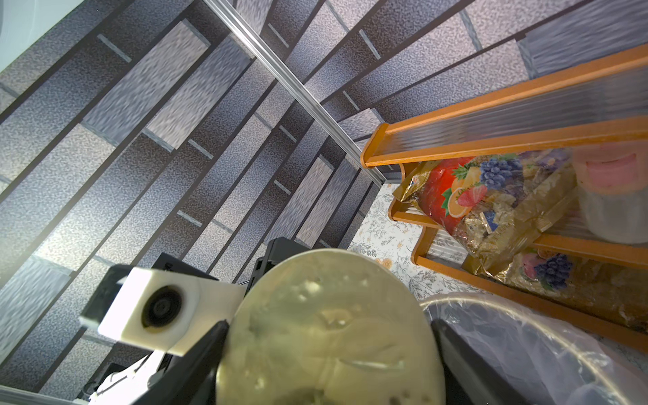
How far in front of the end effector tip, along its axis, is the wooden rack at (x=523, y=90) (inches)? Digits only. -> 10.1
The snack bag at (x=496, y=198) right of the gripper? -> Yep.
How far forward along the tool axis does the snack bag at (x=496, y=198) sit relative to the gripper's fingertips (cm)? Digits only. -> 23.9
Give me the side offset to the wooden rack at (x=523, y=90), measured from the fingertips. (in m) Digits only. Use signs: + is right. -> +0.246
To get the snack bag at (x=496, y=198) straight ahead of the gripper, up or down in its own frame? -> down
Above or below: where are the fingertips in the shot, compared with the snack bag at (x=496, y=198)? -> Below.
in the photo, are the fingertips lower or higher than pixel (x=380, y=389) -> Higher.
